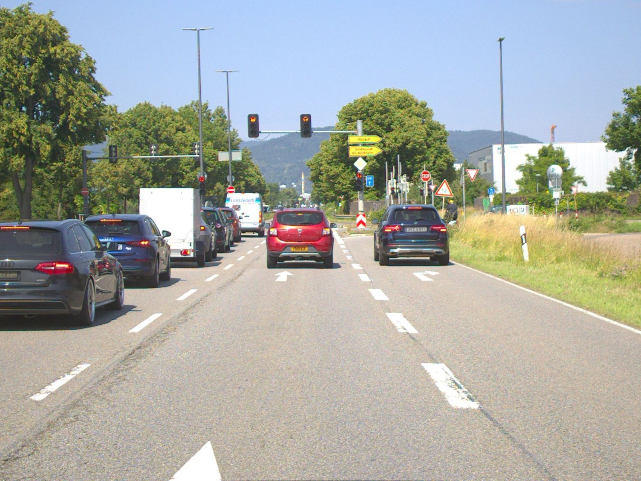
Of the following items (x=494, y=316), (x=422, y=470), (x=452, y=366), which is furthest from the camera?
(x=494, y=316)

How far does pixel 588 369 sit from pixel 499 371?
888 mm

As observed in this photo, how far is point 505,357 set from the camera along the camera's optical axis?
14274mm

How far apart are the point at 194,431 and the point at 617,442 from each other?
113 inches

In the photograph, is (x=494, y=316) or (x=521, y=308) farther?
(x=521, y=308)

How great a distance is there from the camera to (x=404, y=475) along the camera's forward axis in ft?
26.4

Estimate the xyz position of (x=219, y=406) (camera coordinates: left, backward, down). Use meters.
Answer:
(0.79, -10.71, 1.28)

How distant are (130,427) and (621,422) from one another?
11.5 feet

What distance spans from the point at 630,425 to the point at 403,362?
13.8 ft

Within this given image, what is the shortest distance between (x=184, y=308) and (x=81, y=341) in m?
4.97

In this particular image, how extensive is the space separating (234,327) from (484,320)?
11.4 feet

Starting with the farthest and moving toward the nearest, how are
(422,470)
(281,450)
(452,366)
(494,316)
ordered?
(494,316), (452,366), (281,450), (422,470)

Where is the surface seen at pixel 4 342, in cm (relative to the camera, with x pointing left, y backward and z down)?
(364, -1582, 117)

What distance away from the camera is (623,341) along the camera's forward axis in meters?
15.9

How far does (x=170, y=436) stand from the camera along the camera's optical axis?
9345 millimetres

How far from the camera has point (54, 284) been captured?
1702 cm

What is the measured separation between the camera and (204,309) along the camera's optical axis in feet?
68.9

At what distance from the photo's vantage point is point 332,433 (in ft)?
31.4

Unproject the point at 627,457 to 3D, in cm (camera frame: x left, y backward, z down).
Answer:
(-191, -853, 134)

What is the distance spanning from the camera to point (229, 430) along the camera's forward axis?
9.57m

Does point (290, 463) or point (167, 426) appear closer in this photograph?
point (290, 463)

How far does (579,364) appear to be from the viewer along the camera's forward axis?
13649 millimetres

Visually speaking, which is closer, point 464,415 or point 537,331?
point 464,415
